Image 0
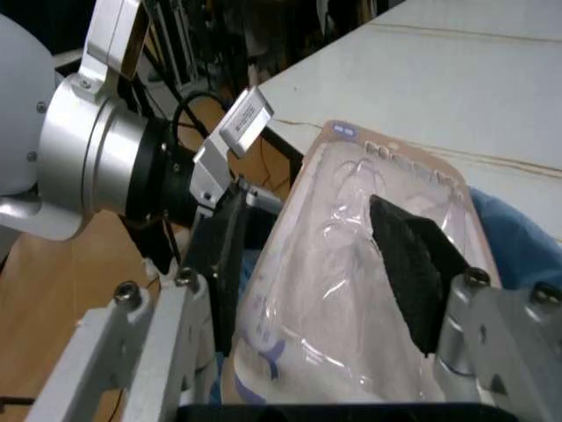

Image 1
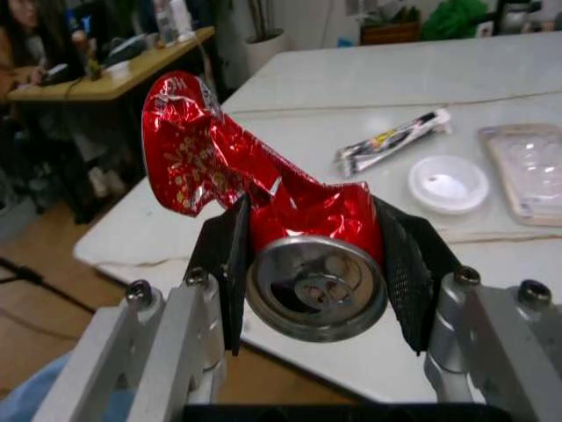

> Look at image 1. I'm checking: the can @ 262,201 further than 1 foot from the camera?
Nope.
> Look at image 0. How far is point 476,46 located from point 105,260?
6.0 feet.
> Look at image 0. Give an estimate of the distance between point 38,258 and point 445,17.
7.4 feet.
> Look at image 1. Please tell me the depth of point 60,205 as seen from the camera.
7.5 feet.
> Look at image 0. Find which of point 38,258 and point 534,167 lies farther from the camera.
Point 38,258.
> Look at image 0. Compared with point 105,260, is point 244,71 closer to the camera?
Nope.
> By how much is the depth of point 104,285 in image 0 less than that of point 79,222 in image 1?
1.7 feet.
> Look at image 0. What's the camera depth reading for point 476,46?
1.8 feet.
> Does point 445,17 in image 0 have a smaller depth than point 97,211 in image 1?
Yep.
